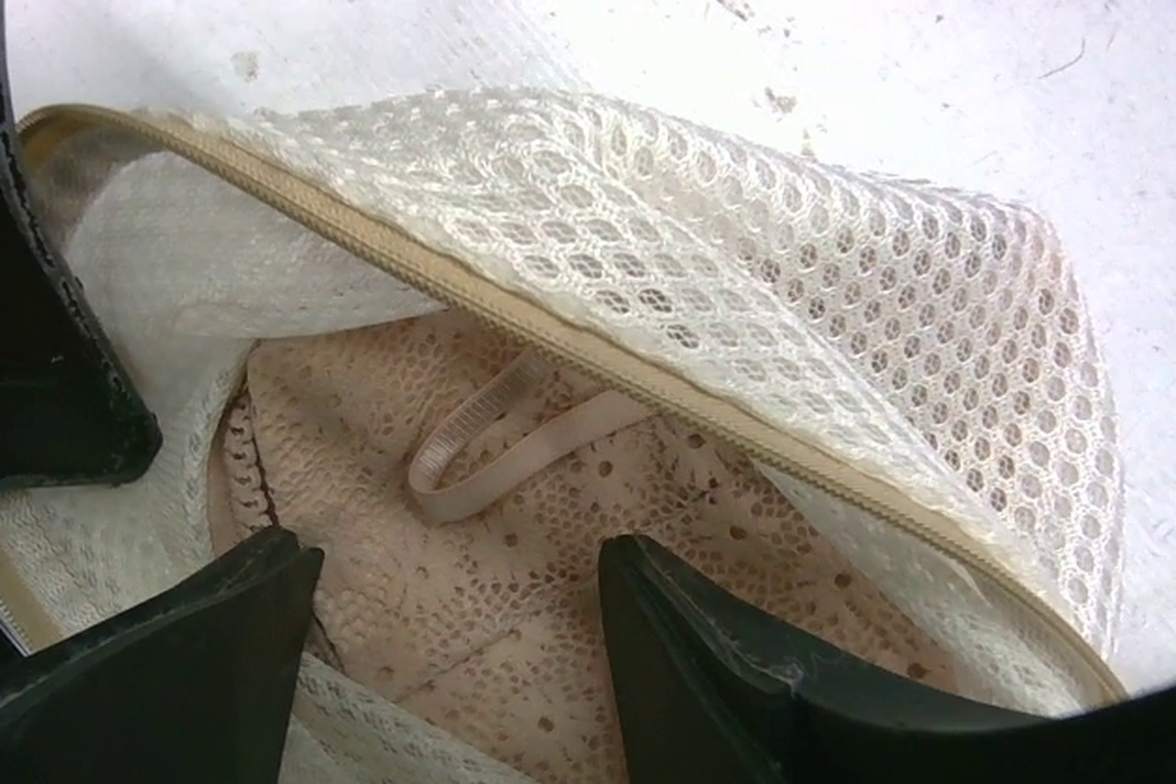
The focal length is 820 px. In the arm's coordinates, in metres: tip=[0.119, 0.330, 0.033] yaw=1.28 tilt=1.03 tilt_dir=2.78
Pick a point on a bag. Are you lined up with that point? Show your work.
Bag: at (516, 323)
Going straight down, the gripper lands at: (451, 549)
Offset right in the image ≈ 0.001 m
Offset up in the image ≈ 0.023 m
Image right, in the arm's axes = (cos(yaw), sin(yaw)) = (cos(1.28), sin(1.28)) = (0.287, 0.958)
Image up, in the arm's axes = (-sin(yaw), cos(yaw)) = (-0.958, 0.287)
Move = offset right × image right + offset up × image up = 0.001 × (0.287, 0.958) + 0.023 × (-0.958, 0.287) = (-0.022, 0.008) m
Goal = tip + move = (0.119, 0.330) + (-0.022, 0.008) = (0.097, 0.338) m
Distance to move = √((-0.022)² + 0.008²) = 0.023 m
Lined up (within 0.02 m)? 0.023 ≥ 0.02, so no
